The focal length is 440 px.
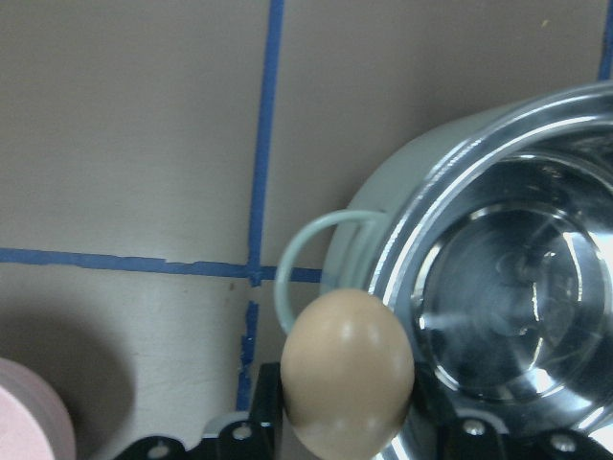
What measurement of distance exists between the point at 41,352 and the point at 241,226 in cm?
16.7

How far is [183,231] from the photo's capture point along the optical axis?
1.031 feet

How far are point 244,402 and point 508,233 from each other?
219 mm

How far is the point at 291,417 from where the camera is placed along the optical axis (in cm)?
13.8

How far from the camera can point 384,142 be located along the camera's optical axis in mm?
318

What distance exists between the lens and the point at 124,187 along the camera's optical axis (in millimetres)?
310

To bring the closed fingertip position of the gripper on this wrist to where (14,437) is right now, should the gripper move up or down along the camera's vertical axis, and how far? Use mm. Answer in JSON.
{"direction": "down", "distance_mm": 58}

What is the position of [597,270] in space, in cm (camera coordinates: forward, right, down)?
(29.2, 19.0, 2.6)

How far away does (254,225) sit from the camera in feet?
1.04

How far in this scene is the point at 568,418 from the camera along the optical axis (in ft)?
0.95

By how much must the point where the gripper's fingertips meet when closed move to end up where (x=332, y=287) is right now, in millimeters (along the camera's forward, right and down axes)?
(57, -1, -30)

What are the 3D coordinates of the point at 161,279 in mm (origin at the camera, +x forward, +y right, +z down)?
(316, -105, 34)

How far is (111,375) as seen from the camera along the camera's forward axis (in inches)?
12.52

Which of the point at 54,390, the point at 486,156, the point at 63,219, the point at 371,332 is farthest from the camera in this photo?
the point at 63,219

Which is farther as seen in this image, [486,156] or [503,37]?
[503,37]

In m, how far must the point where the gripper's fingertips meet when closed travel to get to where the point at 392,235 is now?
0.07

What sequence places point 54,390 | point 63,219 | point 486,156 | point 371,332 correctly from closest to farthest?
1. point 371,332
2. point 486,156
3. point 54,390
4. point 63,219

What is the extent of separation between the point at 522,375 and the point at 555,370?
2.3 centimetres

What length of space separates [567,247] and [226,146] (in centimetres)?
23.8

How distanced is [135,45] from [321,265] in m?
0.20

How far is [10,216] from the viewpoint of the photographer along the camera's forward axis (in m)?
0.31

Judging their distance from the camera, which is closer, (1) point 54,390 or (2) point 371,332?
(2) point 371,332

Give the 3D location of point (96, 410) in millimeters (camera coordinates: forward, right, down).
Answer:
(319, -153, 129)

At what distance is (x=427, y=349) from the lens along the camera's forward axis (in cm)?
28.5

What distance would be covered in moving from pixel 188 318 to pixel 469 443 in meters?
0.25

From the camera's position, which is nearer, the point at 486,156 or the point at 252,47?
the point at 486,156

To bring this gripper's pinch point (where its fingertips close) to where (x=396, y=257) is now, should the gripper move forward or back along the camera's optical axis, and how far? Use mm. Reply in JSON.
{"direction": "forward", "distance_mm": 31}
